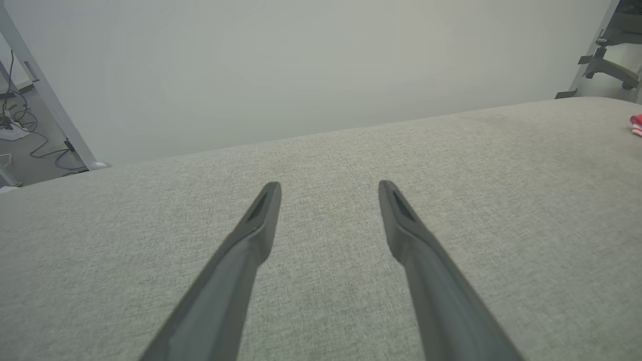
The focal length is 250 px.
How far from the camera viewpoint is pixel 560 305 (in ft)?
0.391

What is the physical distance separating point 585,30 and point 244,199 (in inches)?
32.83

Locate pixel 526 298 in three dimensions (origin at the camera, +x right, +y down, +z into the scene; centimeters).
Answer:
(10.9, 6.7, 12.3)

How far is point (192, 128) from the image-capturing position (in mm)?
479

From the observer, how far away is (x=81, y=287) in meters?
0.139

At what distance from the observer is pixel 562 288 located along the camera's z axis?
4.96 inches

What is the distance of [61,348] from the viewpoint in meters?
0.111

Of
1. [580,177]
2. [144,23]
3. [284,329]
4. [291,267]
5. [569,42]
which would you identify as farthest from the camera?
[569,42]

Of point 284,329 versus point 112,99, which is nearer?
point 284,329

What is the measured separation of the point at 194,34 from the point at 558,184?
0.505 metres

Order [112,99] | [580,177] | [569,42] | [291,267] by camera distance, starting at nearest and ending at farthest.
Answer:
[291,267] → [580,177] → [112,99] → [569,42]

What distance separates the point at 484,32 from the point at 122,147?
2.498ft

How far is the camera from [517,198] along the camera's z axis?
18.2 centimetres

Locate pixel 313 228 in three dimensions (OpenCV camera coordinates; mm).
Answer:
(-4, 39, 168)

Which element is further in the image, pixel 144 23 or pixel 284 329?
pixel 144 23

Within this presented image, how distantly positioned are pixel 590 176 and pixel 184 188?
1.195 ft

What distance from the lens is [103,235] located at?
0.565 ft

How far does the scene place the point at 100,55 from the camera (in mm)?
380

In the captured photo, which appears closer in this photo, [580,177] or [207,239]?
[207,239]

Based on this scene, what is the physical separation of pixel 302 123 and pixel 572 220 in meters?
0.436

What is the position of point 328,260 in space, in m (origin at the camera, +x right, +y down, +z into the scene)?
(0.005, 0.053, 0.148)

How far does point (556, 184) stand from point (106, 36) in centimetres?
60.4

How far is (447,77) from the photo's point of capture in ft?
1.709
